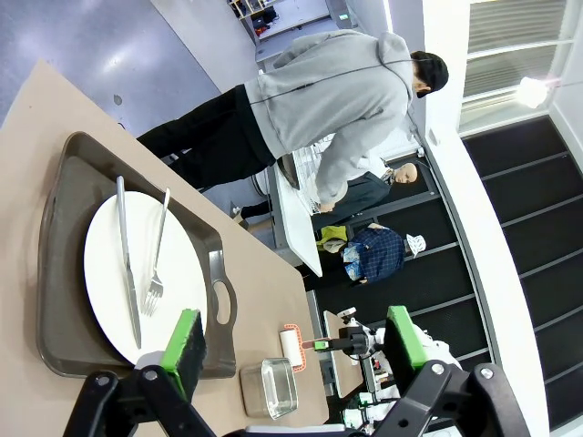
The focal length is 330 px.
Can you see whether point (448,161) or point (84,103) is farther from the camera? Answer in a sentence. -> My answer is point (448,161).
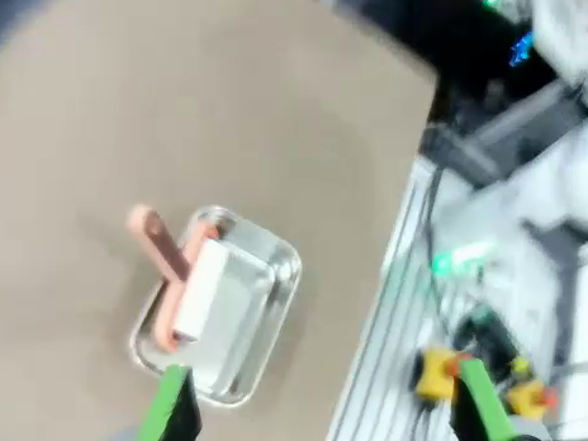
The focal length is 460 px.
Can you see whether point (578,274) or point (148,38) is farther from the camera? Answer in a sentence. -> My answer is point (578,274).
